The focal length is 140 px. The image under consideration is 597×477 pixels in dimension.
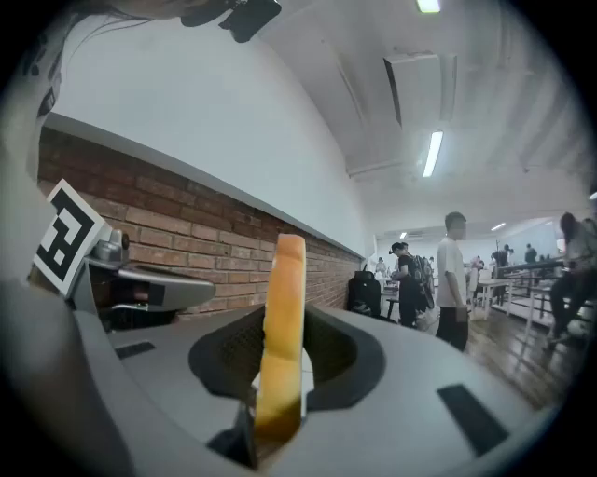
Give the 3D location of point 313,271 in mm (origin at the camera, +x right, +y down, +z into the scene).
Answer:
(168, 298, 1211)

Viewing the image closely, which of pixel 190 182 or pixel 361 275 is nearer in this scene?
pixel 190 182

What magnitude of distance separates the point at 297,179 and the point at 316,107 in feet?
4.66

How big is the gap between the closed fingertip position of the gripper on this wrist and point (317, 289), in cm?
123.6

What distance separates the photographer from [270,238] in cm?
80.8

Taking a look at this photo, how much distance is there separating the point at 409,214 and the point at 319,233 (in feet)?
10.61

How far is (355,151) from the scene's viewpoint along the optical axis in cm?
217.7

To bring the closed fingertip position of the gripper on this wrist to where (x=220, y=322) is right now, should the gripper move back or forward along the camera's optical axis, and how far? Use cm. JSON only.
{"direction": "back", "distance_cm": 3.8}

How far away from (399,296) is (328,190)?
198.7cm

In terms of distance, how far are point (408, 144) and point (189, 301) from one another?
10.103 feet

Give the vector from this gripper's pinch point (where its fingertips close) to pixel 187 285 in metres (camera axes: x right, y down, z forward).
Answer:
(-0.100, -0.005, 0.011)

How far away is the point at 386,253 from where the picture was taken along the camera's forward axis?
390.6cm

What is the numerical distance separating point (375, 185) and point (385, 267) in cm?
253.4

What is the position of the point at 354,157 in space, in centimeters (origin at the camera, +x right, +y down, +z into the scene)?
(113.4, -151.3, 232.8)

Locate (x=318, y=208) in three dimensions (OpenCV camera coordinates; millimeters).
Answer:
(183, -230, 1064)

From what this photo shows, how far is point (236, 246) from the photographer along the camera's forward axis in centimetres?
62.0

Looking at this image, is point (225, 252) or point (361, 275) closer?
point (225, 252)

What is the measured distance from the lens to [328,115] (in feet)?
5.09

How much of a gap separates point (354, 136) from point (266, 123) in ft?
6.40

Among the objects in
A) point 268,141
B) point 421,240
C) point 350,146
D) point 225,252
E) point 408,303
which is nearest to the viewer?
point 225,252

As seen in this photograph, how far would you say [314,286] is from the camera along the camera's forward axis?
1206 millimetres

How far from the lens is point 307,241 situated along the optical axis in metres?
1.16

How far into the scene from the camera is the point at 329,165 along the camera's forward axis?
143.3 centimetres

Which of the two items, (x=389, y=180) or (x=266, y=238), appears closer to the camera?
(x=266, y=238)

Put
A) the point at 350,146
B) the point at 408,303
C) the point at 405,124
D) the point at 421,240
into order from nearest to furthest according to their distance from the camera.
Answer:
the point at 405,124
the point at 408,303
the point at 350,146
the point at 421,240

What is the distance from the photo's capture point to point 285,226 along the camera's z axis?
36.57 inches

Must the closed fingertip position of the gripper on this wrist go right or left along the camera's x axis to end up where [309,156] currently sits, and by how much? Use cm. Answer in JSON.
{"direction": "right", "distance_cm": 12.2}
